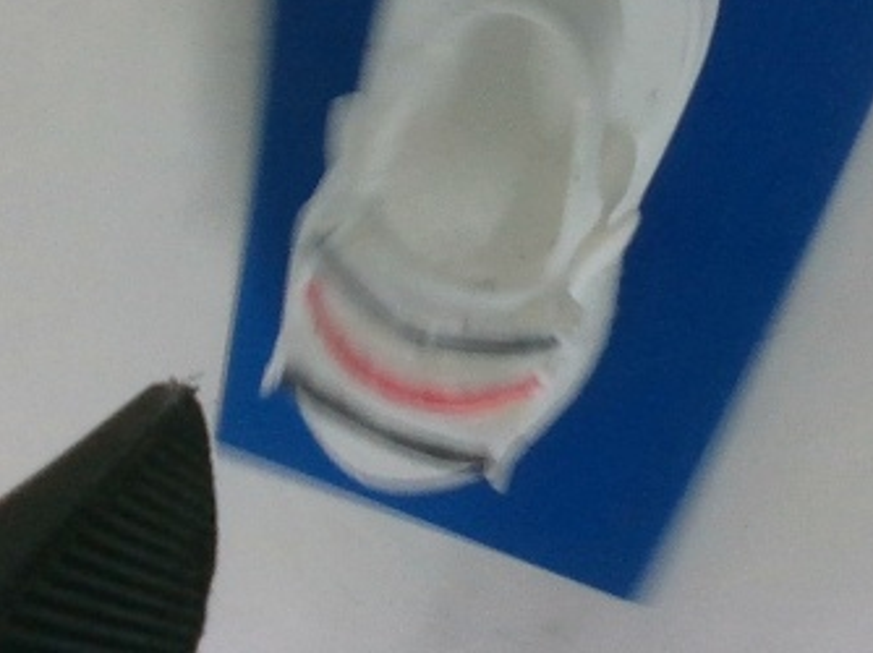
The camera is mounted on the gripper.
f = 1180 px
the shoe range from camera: 186 millimeters
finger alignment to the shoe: 4 millimeters to the left; 11 millimeters up
